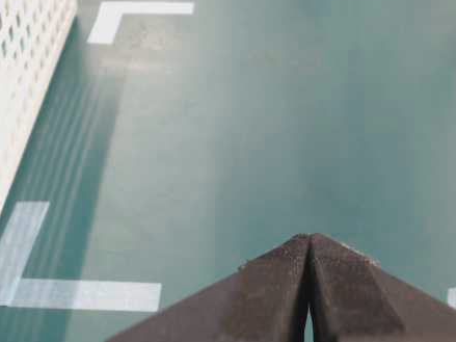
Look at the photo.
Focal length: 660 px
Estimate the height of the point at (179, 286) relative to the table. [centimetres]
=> around 0.0 cm
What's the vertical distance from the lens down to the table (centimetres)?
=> around 26.8 cm
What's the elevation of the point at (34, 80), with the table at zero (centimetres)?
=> around 2.6 cm
